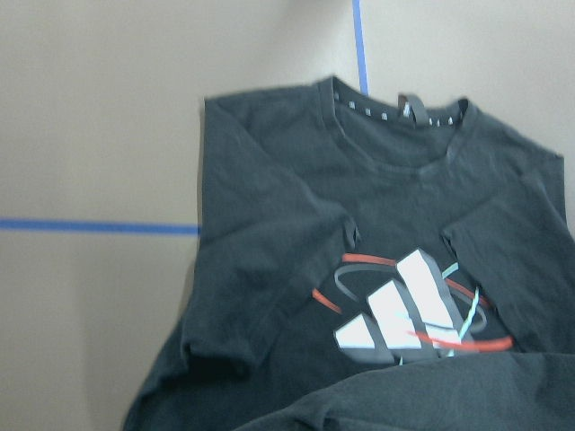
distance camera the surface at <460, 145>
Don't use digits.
Fifty-one centimetres.
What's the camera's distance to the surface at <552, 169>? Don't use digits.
Fifty-four centimetres.
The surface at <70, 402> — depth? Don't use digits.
Thirty-four centimetres.
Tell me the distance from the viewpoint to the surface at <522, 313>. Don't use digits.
Forty-seven centimetres.
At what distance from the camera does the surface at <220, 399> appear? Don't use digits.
Thirty-six centimetres.
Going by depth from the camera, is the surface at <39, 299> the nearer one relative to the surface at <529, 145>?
Yes.
